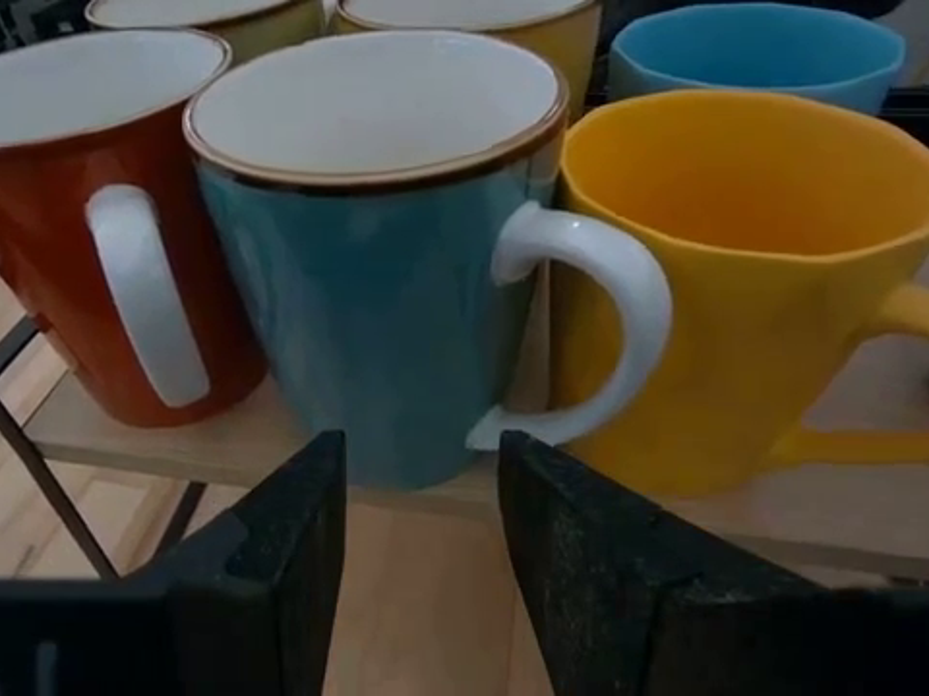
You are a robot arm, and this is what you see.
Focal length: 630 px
Would lining up on the teal mug seen at <368, 254> mean heading right? Reply YES or NO. NO
what sideways move puts the gripper in line with the red mug seen at <88, 215>? Tell me briefly. Roughly 82 millimeters to the left.
Is the yellow mug seen at <736, 273> less than 180 millimeters away from the gripper tips or not? Reply YES or NO. YES
How far is the red mug seen at <88, 215> from where the picture was taken? Tell me briefly. About 156 millimeters from the camera.
fingertips to the teal mug seen at <368, 254>, forward component along the tool axis only? Tell me briefly. 37 millimeters in the pointing direction.
Based on the wrist camera, what up or down move of the end effector aligns it with the red mug seen at <88, 215>? Tell me briefly. Just 34 millimeters up.
